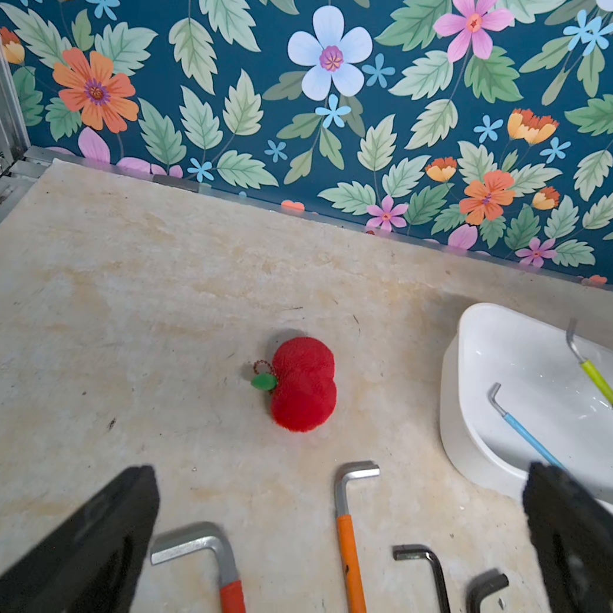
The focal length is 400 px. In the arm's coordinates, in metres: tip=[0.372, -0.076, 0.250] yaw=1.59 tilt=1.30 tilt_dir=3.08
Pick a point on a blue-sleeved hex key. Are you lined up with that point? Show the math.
Blue-sleeved hex key: pixel (524, 435)
Going straight down, the gripper lands: below the picture
Gap right in the picture: about 0.241 m
Gap up in the picture: about 0.137 m
Picture right, in the arm's axes = (cos(yaw), sin(yaw)) = (cos(1.59), sin(1.59)) = (-0.019, 1.000)
Picture up, in the arm's axes = (-sin(yaw), cos(yaw)) = (-1.000, -0.019)
Move = gap right * picture right + gap up * picture up = 0.241 * (-0.019, 1.000) + 0.137 * (-1.000, -0.019) = (-0.142, 0.238) m
New position = tip + move = (0.372, -0.076) + (-0.142, 0.238) = (0.230, 0.162) m
Length of the move = sqrt((-0.142)^2 + 0.238^2) = 0.277 m
Lined up (within 0.02 m)? 0.277 >= 0.02, so no
